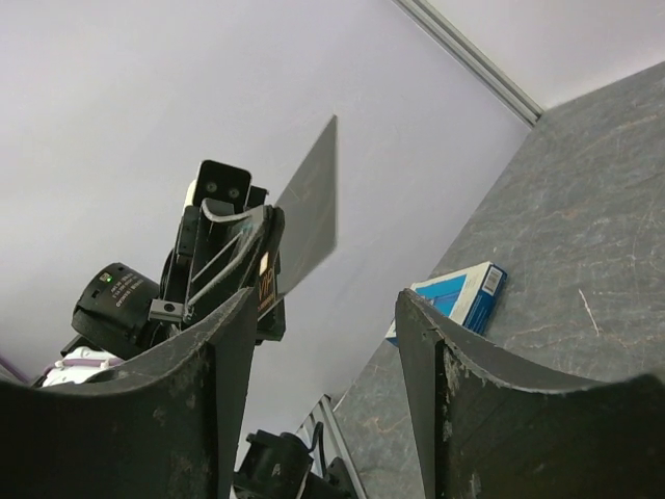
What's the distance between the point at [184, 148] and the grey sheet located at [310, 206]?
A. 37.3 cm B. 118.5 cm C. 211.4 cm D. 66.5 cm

D. 66.5 cm

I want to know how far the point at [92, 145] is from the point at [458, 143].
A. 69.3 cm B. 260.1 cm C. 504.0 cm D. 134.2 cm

A. 69.3 cm

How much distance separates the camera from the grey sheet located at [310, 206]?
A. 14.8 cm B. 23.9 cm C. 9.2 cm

A. 14.8 cm

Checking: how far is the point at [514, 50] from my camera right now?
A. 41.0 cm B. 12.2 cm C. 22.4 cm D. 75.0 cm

D. 75.0 cm

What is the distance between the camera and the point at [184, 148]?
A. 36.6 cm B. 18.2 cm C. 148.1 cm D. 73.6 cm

D. 73.6 cm

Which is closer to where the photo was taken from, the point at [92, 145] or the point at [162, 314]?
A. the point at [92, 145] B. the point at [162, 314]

B. the point at [162, 314]

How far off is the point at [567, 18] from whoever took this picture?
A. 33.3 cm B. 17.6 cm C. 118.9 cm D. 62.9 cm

D. 62.9 cm

